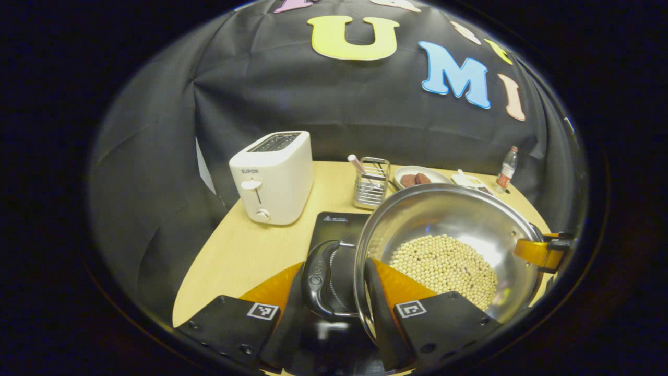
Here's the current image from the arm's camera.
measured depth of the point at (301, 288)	9.4 centimeters
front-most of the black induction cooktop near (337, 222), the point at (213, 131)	the black induction cooktop near (337, 222)
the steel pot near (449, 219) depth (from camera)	22.8 centimeters
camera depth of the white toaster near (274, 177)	28.0 centimeters
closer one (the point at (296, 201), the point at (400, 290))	the point at (400, 290)
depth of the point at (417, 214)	22.6 centimeters
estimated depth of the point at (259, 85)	46.3 centimeters
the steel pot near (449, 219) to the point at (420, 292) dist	20.7 centimeters
